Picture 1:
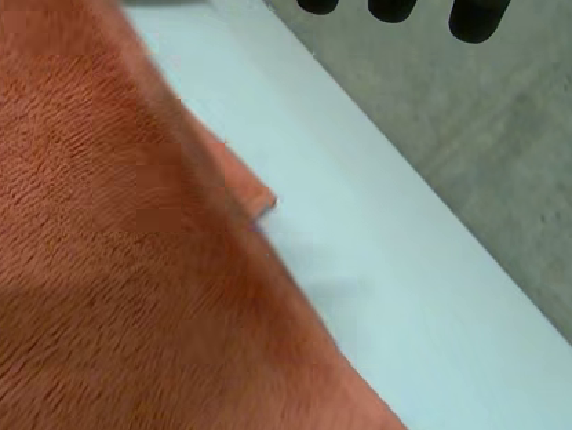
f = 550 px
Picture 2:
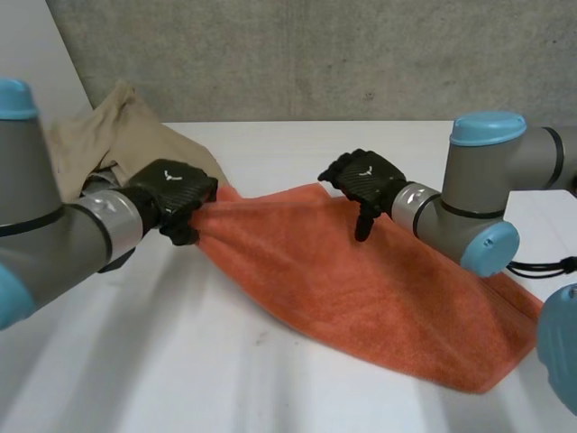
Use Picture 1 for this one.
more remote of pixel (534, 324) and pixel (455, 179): pixel (455, 179)
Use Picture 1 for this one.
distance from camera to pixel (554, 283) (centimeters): 51.1
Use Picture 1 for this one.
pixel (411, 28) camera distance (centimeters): 58.5
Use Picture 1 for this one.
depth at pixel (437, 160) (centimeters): 57.7
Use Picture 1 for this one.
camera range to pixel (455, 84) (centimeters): 56.3
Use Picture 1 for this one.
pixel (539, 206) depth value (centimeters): 51.9
